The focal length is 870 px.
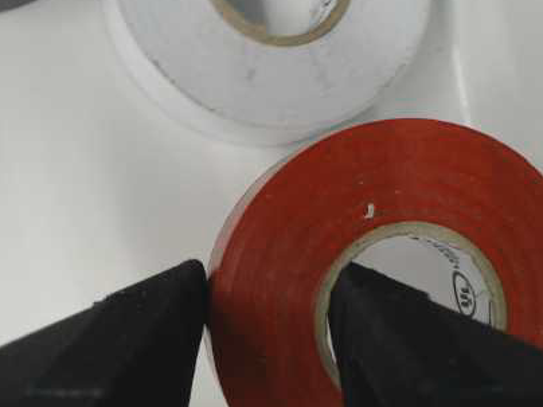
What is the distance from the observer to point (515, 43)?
236 millimetres

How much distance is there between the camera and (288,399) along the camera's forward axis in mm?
143

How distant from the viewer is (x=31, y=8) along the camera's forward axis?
0.677 feet

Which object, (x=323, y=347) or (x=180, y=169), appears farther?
(x=180, y=169)

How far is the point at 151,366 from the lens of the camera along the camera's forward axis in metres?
0.12

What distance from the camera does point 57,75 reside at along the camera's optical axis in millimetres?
206

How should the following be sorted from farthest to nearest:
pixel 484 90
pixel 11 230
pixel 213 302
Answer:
pixel 484 90 > pixel 11 230 > pixel 213 302

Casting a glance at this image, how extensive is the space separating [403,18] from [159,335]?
0.391ft

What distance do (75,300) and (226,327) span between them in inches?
2.83

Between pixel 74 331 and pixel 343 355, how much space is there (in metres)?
0.05

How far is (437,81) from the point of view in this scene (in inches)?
9.06

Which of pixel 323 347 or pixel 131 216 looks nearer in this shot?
pixel 323 347

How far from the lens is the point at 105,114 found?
208mm

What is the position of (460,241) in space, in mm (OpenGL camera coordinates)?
(32, -6, -149)

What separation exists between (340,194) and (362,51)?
70 mm

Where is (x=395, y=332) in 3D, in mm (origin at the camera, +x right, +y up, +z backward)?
(16, -17, -111)

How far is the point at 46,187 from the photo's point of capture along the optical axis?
0.664ft

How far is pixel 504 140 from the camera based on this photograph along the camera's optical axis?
233mm

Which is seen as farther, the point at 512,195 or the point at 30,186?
the point at 30,186

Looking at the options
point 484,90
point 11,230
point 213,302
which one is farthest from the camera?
point 484,90

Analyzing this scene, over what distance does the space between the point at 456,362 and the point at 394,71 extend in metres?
0.12

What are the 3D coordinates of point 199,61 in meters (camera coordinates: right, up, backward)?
(-0.016, 0.031, -0.193)

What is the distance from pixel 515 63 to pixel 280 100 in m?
0.07
